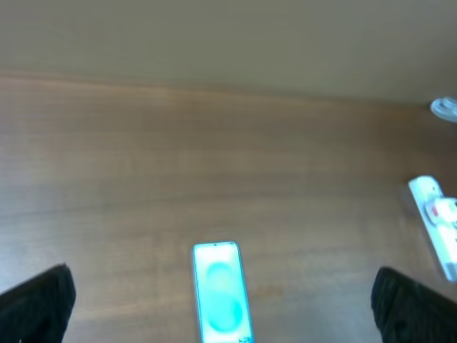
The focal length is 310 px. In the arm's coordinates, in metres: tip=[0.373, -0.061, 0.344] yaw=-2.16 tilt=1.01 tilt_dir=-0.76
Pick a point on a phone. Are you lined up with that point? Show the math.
Phone: at (224, 313)
Where the gripper would land, going straight down: (152, 335)
Gap right in the image ≈ 0.093 m
Gap up in the image ≈ 0.028 m
Image right, in the arm's axes = (cos(yaw), sin(yaw)) = (cos(-2.16), sin(-2.16)) = (-0.556, -0.831)
Image up, in the arm's axes = (-sin(yaw), cos(yaw)) = (0.831, -0.556)
Move = gap right · image right + gap up · image up = 0.093 · (-0.556, -0.831) + 0.028 · (0.831, -0.556) = (-0.028, -0.093) m
New position = tip + move = (0.373, -0.061) + (-0.028, -0.093) = (0.345, -0.154) m
Distance to move = √((-0.028)² + (-0.093)²) = 0.097 m
Lined up (within 0.02 m)? 0.097 ≥ 0.02, so no
